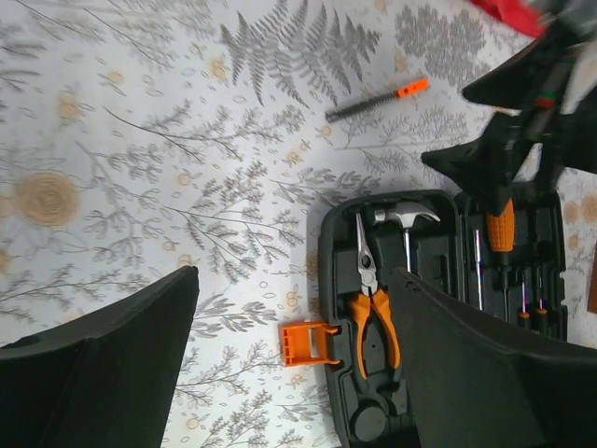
When listing objects in order starting from the image's right edge, does the hammer at 405,212 come before or after the gripper? Before.
To place a caption next to the screwdriver at 500,226 outside the gap between the screwdriver at 500,226 and the gripper, should it sit to the left or right of the screwdriver at 500,226? Right.
In which direction, left or right, would the screwdriver at 500,226 travel across the frame if it were brought toward the middle? Left.
To get the hammer at 405,212 out of the picture by the longest sideways route, do I slide it right or left? Left.
